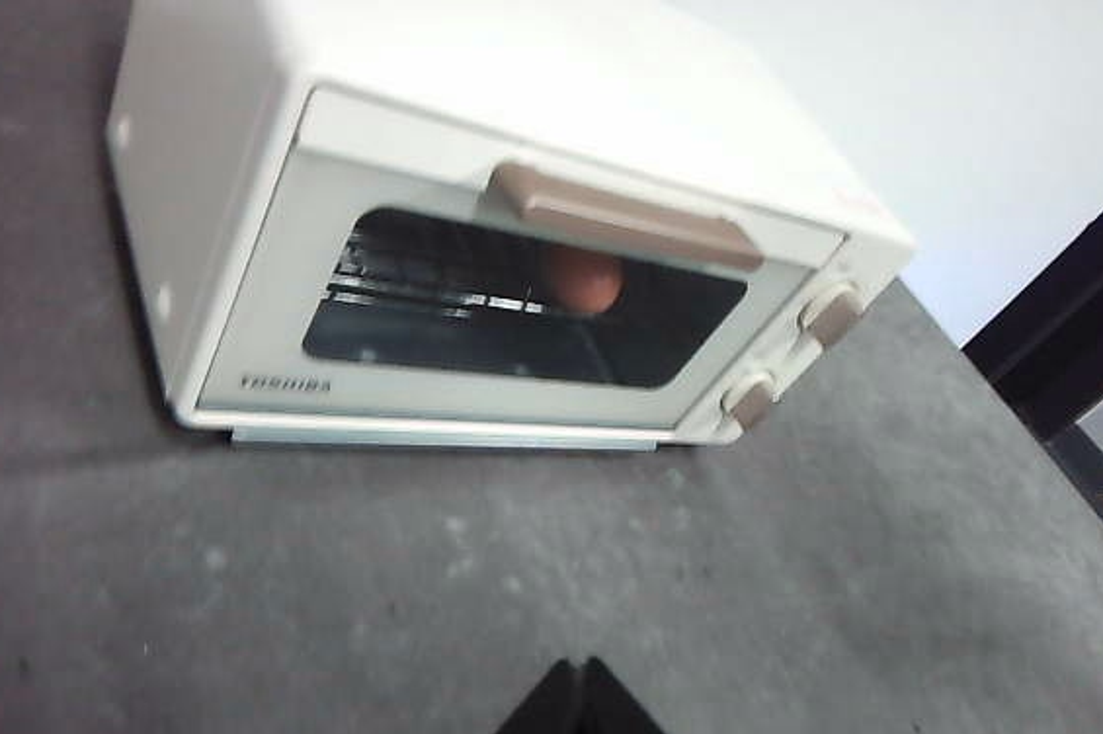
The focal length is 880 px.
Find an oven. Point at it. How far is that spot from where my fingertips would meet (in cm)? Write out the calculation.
Where the fingertips would meet: pixel (588, 682), depth ≈ 12.3 cm
Oven: pixel (237, 120), depth ≈ 31.8 cm
Forward = object depth − fingertip depth = 31.8 − 12.3 = 19.5 cm
Right of the fingertips ≈ -12.4 cm
Down from the fingertips ≈ -15.5 cm
Straight-line distance = √(forward² + right² + down²) = √(19.5² + (-12.4)² + (-15.5)²) = 27.8 cm
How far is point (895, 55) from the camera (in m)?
1.07
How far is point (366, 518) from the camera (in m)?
0.44
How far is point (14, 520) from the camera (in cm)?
34.9
